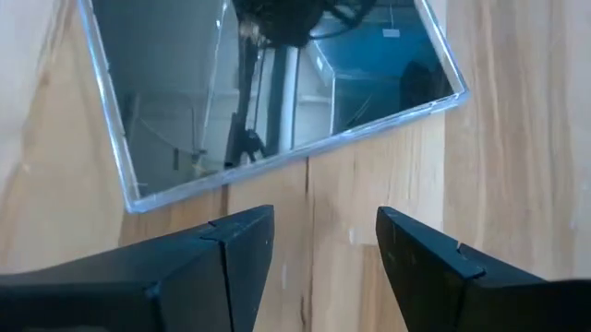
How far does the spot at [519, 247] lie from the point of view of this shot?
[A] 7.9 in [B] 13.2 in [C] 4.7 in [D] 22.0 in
C
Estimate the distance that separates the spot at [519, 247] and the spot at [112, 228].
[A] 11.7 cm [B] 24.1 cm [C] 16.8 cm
C
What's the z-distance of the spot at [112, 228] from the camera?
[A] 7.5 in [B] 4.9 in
B
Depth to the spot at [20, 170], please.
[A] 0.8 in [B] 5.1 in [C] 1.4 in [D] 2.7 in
B
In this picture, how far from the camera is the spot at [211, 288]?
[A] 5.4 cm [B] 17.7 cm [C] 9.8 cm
A
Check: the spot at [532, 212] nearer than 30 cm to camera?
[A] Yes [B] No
A
